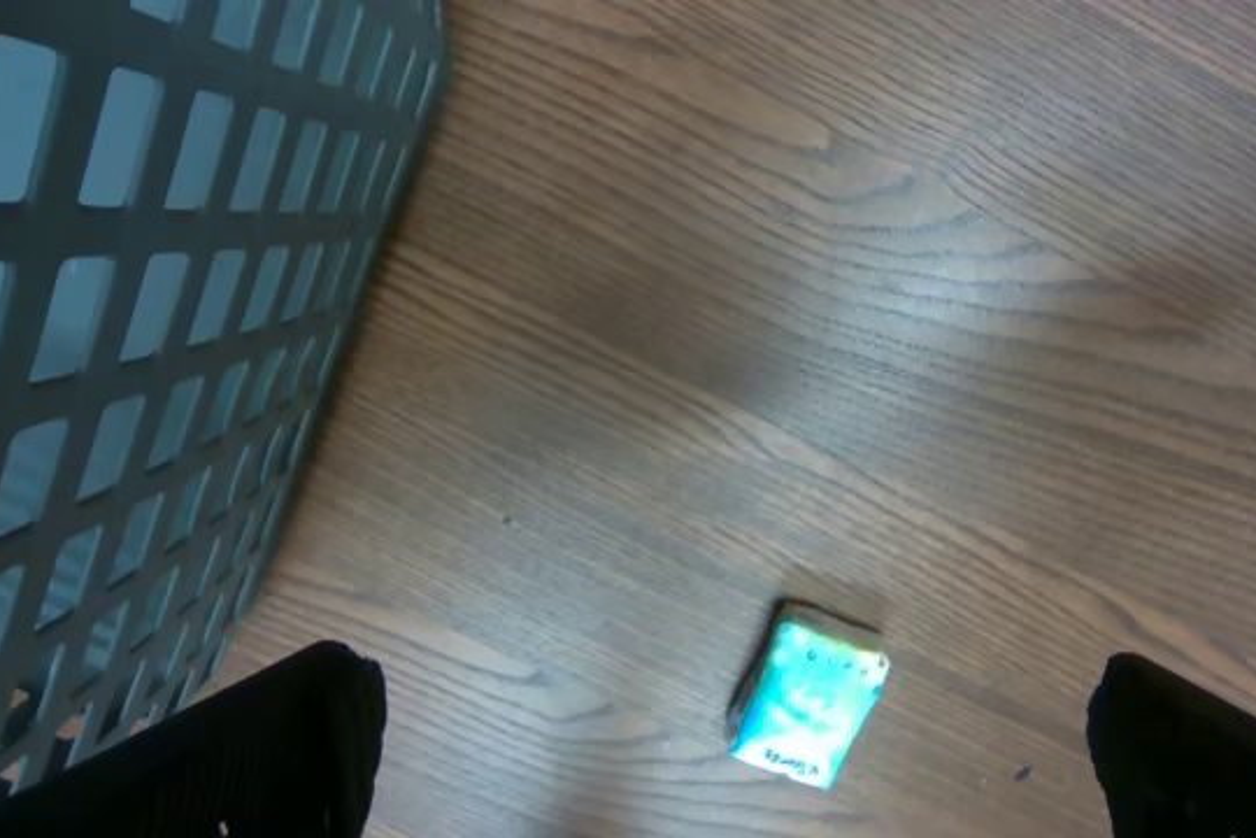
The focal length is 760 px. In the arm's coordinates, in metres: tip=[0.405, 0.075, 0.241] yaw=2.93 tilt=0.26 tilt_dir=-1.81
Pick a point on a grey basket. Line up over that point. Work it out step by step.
Grey basket: at (205, 124)
Going straight down, the gripper lands at: (725, 388)
Offset right in the picture ~ -0.110 m
Offset up in the picture ~ 0.081 m
Picture right, in the arm's axes = (cos(yaw), sin(yaw)) = (cos(2.93), sin(2.93)) = (-0.978, 0.210)
Picture up, in the arm's axes = (-sin(yaw), cos(yaw)) = (-0.210, -0.978)
Move = offset right * picture right + offset up * picture up = -0.110 * (-0.978, 0.210) + 0.081 * (-0.210, -0.978) = (0.091, -0.102) m
Target = tip + move = (0.405, 0.075) + (0.091, -0.102) = (0.496, -0.027) m
Length of the move = sqrt(0.091**2 + (-0.102)**2) = 0.137 m
Lined up before the move (within 0.02 m)? 0.137 >= 0.02, so no
